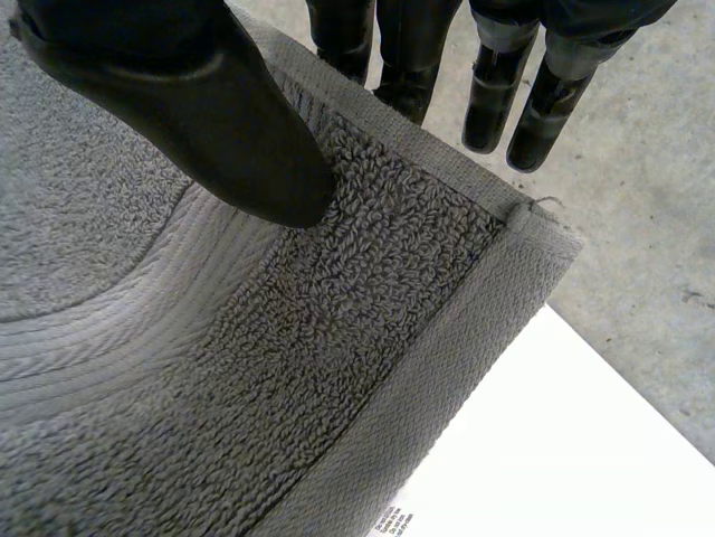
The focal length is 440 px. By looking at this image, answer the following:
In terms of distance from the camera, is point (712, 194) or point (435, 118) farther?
point (435, 118)

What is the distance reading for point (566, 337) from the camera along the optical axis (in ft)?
1.562

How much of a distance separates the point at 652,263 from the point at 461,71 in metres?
0.310

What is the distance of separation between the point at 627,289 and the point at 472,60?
320mm

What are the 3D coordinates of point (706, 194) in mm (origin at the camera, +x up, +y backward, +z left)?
(68, -418, -339)

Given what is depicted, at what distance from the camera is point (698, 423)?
0.441m

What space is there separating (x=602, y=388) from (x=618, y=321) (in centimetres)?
8.0

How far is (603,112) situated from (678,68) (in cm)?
7.0

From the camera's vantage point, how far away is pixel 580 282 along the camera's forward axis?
0.490m

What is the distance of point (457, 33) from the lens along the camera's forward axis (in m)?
0.541

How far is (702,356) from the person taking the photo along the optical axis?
433 mm

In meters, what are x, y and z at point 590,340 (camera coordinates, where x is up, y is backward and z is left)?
(-0.085, -0.489, -0.265)

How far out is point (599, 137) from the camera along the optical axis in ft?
1.527

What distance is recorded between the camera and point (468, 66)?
1.770 ft

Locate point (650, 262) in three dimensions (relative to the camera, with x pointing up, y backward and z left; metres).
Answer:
(0.003, -0.450, -0.307)

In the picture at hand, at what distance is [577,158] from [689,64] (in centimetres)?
12.4

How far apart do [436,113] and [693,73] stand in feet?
0.872

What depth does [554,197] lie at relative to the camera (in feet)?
1.598

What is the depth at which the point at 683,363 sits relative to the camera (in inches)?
17.45
